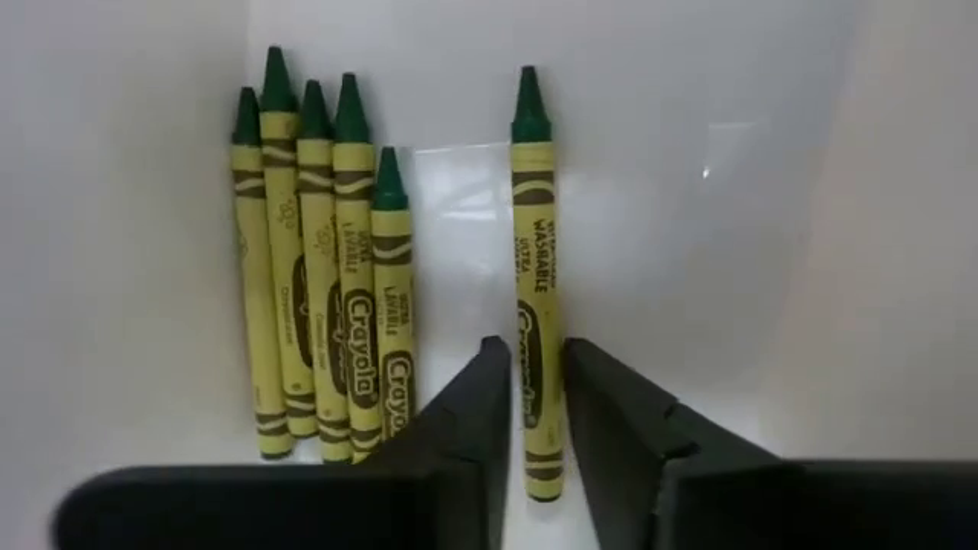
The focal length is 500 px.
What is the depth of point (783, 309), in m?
0.10
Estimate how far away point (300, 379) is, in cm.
12.5
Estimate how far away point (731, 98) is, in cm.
9.4
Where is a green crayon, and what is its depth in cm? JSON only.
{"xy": [534, 229], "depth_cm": 10.1}
